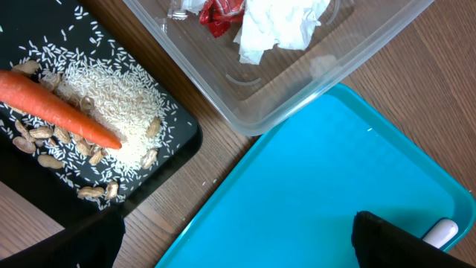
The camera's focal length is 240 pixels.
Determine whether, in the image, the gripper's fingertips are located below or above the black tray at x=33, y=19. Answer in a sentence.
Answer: In the image, the gripper's fingertips are below the black tray at x=33, y=19.
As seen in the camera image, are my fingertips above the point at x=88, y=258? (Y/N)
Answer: Y.
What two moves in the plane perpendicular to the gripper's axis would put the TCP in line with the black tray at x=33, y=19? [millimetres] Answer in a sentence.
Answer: Move the gripper 202 millimetres to the left and 70 millimetres up.
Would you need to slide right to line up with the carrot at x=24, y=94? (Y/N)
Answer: N
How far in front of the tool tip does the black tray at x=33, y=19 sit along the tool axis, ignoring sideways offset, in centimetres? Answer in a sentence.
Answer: Moving straight along its axis, the tool tip reaches the level of the black tray at x=33, y=19 after 19.1 centimetres.
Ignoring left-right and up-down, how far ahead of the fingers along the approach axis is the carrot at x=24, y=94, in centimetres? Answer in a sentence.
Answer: Projected onto the approach axis, the distance from the fingertips to the carrot at x=24, y=94 comes to 14.8 centimetres.
